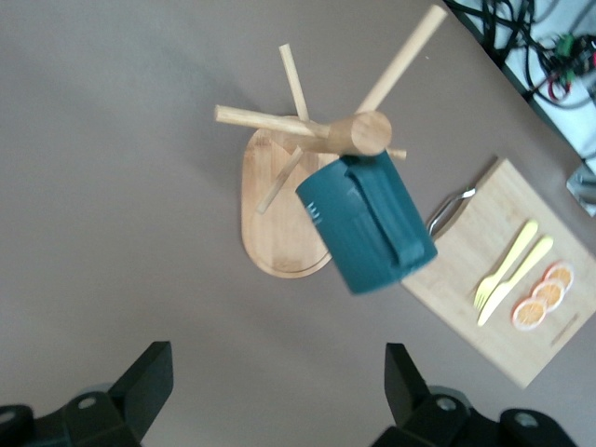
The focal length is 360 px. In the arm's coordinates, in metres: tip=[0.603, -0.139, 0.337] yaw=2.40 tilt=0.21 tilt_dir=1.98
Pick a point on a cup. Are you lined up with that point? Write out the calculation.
Cup: at (369, 223)
Spot straight below the gripper: (246, 233)
Error right in the picture: about 0.074 m
Error up in the picture: about 0.048 m
Picture right, in the arm's axes = (cos(yaw), sin(yaw)) = (cos(2.40), sin(2.40)) = (-0.737, 0.675)
Picture up, in the arm's axes = (-sin(yaw), cos(yaw)) = (-0.675, -0.737)
Move = error right * picture right + error up * picture up = 0.074 * (-0.737, 0.675) + 0.048 * (-0.675, -0.737) = (-0.087, 0.015) m
New position = tip + move = (0.603, -0.139) + (-0.087, 0.015) = (0.516, -0.124) m
Distance to move = sqrt((-0.087)^2 + 0.015^2) = 0.088 m
Lined up (within 0.02 m)? 0.088 >= 0.02, so no
